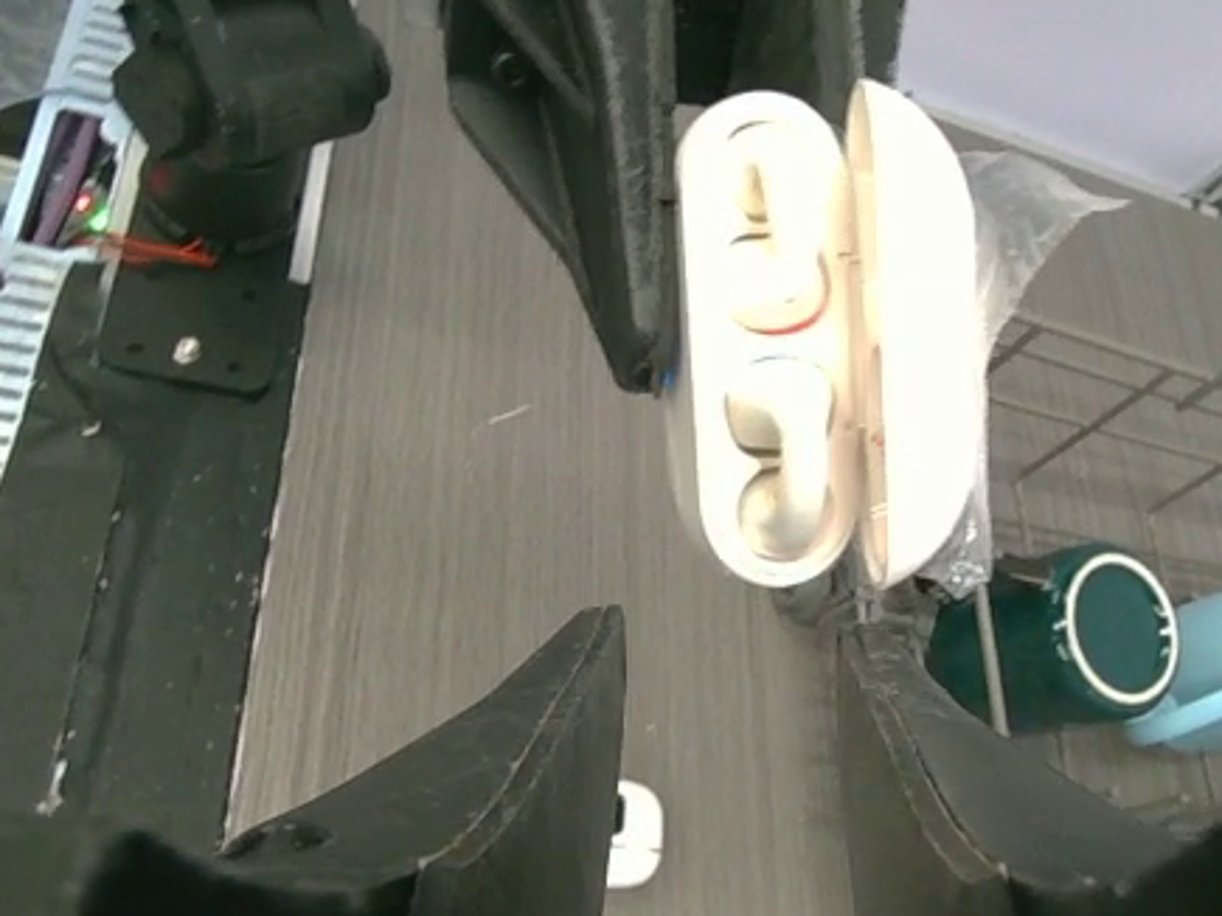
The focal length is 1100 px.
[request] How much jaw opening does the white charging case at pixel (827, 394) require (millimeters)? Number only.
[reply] 38
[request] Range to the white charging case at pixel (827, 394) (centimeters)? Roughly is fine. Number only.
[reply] 14
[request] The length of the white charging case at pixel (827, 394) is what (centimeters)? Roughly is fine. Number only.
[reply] 6
